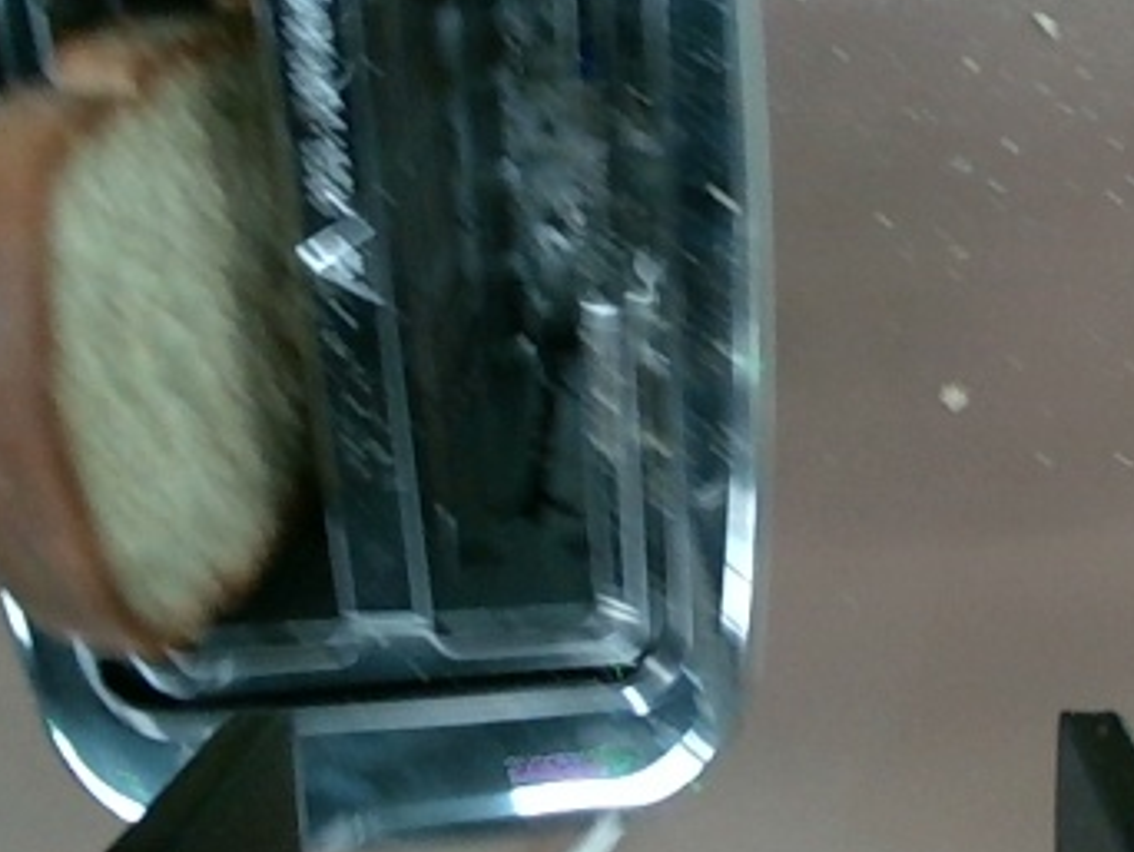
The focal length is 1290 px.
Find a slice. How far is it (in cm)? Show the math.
Position in the image: (124, 319)
Edges: (83, 36), (163, 647)
Apparent size = √((163 − 83)² + (647 − 36)²) = 616 px
Real size ≈ 10.5 cm
Depth = focal length × real size / apparent size = 1290 × 10.5 / 616 = 22.0 cm
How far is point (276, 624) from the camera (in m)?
0.251
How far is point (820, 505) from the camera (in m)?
0.465
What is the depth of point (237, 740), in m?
0.140
